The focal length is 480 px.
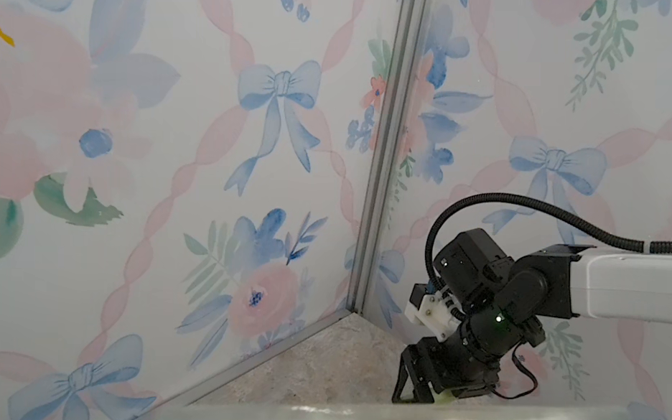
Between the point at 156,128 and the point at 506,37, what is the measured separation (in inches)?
19.47

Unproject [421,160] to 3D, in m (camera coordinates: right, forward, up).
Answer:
(0.152, 0.836, 0.078)

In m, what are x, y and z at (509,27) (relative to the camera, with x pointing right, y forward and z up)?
(0.257, 0.701, 0.249)

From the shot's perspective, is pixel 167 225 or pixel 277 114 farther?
pixel 277 114

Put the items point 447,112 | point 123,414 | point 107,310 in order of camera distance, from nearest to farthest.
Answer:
1. point 107,310
2. point 123,414
3. point 447,112

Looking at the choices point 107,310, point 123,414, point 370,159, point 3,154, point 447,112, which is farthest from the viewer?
point 370,159

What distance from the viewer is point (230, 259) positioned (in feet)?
2.254

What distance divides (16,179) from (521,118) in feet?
2.033

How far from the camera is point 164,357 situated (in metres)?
0.650

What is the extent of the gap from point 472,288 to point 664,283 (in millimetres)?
188

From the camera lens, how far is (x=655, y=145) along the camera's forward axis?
23.36 inches

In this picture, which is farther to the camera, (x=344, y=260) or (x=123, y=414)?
(x=344, y=260)

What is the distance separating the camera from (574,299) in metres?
0.418

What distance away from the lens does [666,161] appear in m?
0.586

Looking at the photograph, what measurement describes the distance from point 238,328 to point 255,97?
1.054 feet

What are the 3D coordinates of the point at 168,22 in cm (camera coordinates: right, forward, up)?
(-16.3, 52.2, 17.3)

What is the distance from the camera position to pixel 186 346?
2.212 ft

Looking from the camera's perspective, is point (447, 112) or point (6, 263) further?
point (447, 112)

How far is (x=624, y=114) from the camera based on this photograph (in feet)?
2.008

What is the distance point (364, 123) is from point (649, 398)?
589 millimetres

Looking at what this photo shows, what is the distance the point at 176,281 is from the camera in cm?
63.0

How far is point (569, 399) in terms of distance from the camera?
714 mm

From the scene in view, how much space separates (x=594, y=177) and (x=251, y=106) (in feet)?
1.561
